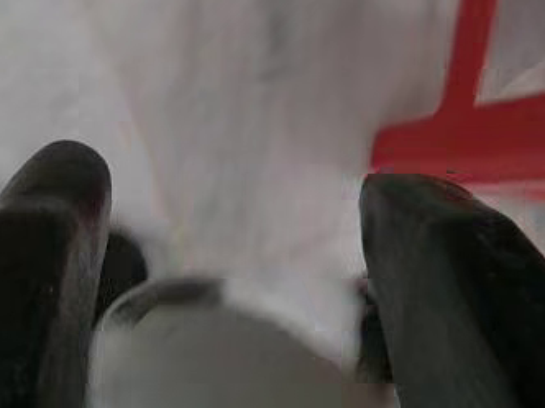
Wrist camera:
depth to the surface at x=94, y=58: 23.6 in.
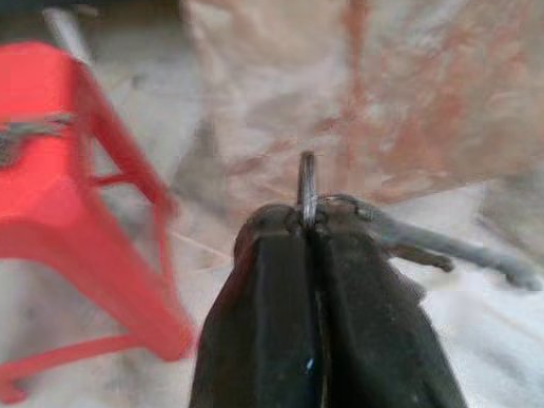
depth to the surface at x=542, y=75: 18.7 in.
